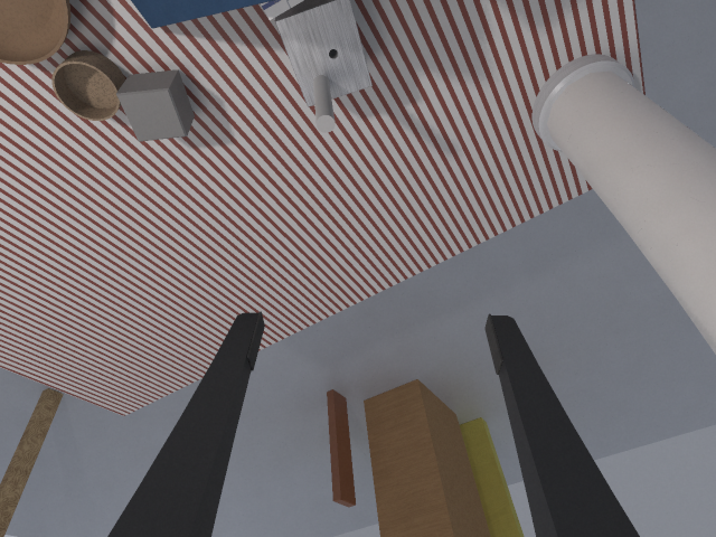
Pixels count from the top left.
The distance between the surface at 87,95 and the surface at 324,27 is 21.9 cm.
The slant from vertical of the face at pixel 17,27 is 89 deg.
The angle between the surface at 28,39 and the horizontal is 33 deg.
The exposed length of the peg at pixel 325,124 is 6.8 cm.
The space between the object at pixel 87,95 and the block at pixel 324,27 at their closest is 14.4 cm.
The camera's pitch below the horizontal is 45 deg.
